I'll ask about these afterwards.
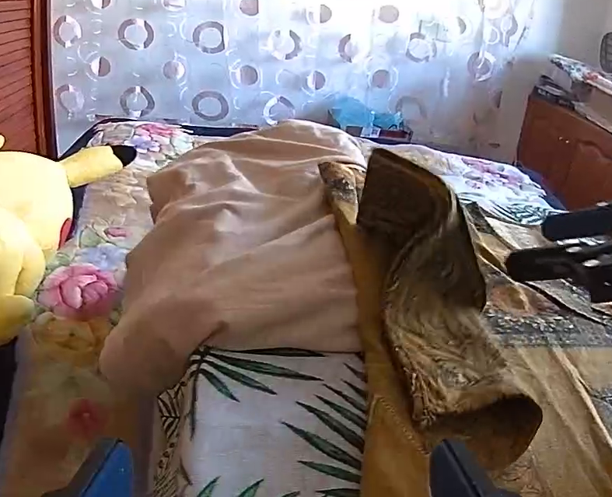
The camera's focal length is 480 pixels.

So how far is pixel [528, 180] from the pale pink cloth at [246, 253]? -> Best guess: 60.5 inches.
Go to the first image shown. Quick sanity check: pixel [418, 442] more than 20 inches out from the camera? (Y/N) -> N.
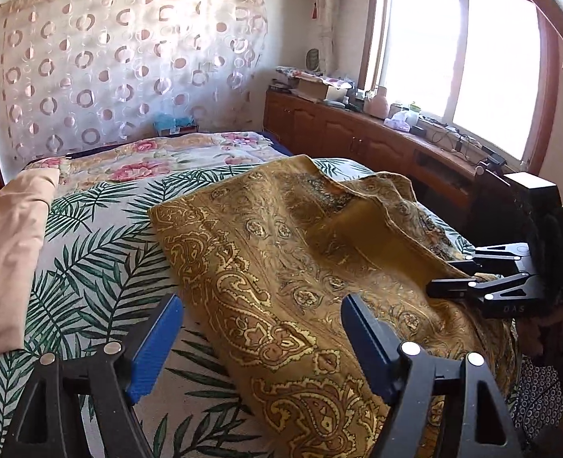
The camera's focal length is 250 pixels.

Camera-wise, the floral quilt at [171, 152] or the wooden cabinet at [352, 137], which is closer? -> The floral quilt.
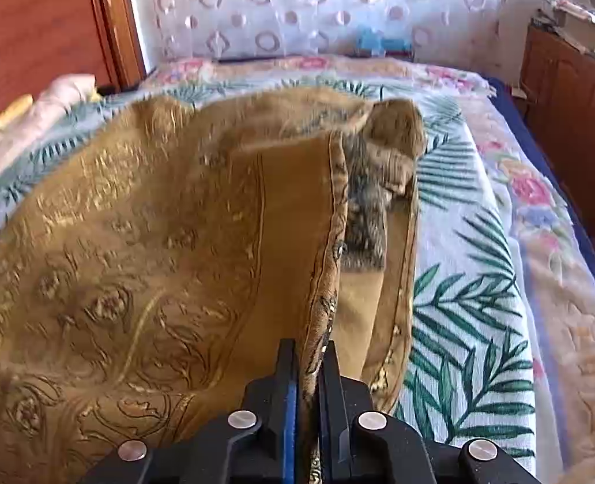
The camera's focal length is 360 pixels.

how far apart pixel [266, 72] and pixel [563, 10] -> My estimate is 56.5 inches.
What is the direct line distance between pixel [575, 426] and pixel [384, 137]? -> 17.2 inches
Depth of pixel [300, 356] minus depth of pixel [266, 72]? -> Estimated -45.3 inches.
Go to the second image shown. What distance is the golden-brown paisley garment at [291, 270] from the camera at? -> 7.7 inches, roughly.
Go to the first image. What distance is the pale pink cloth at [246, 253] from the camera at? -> Somewhere near 10.6 inches.
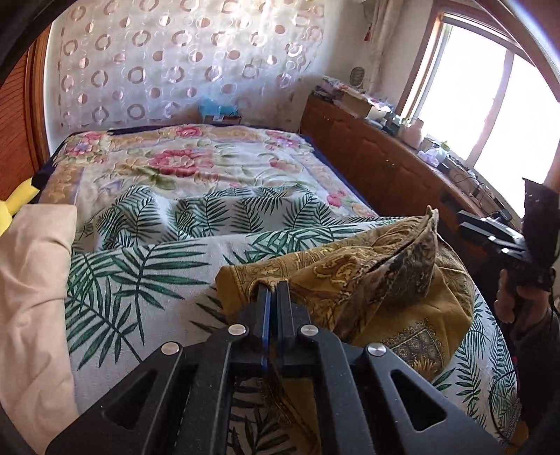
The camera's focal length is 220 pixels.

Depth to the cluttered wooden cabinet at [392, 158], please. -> Looks like 47.4 inches.
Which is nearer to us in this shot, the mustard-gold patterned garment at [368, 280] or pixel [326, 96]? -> That would be the mustard-gold patterned garment at [368, 280].
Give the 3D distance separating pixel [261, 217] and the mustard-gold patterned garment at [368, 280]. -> They're about 15.3 inches apart.
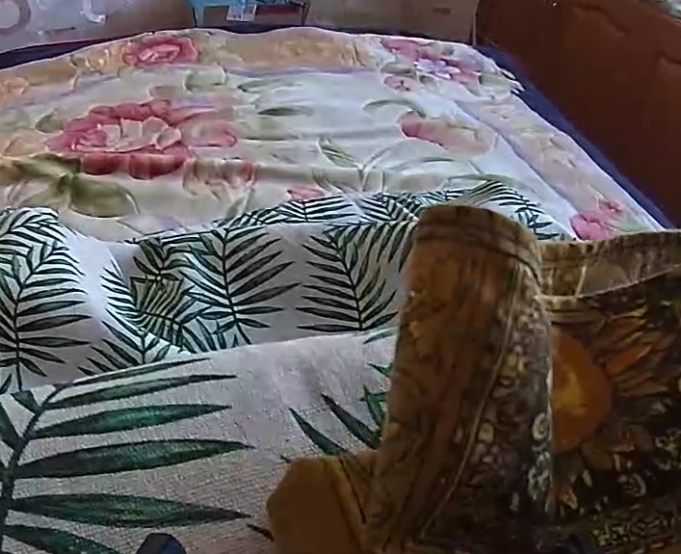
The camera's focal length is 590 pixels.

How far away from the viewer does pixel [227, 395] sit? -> It's 5.8 inches away.
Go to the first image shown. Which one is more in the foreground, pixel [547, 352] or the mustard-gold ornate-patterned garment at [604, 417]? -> The mustard-gold ornate-patterned garment at [604, 417] is closest.
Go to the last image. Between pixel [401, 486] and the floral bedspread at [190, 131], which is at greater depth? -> The floral bedspread at [190, 131] sits farther back.
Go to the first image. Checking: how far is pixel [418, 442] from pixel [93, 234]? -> About 27.3 inches, straight-line.
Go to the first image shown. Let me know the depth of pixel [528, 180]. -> I'd estimate 61.0 inches.
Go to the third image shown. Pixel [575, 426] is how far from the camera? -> It's roughly 12.1 inches from the lens.
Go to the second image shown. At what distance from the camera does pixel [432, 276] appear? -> Depth: 8.6 inches.
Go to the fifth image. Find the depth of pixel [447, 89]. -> 42.5 inches from the camera.
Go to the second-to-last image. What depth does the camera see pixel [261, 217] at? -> It's about 19.7 inches away.
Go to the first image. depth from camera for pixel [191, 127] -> About 56.0 inches.
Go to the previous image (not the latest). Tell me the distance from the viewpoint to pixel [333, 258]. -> Estimated at 6.0 inches.
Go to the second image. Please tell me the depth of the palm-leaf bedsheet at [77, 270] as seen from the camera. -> It's about 6.7 inches away.
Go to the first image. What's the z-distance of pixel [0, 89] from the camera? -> 32.6 inches.
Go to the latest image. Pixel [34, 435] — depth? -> Approximately 5.1 inches.
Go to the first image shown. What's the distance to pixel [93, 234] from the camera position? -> Estimated at 29.1 inches.
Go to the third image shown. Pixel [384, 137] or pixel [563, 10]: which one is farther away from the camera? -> Farther: pixel [563, 10]
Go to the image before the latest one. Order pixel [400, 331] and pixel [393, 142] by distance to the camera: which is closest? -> Pretty sure it's pixel [400, 331].
